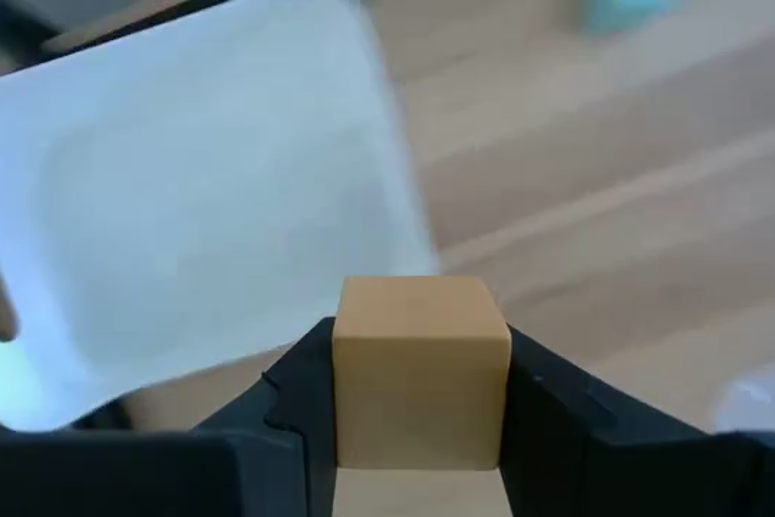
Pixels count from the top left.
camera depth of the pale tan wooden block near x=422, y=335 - 82 millimeters.
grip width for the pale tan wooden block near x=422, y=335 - 31 millimeters.
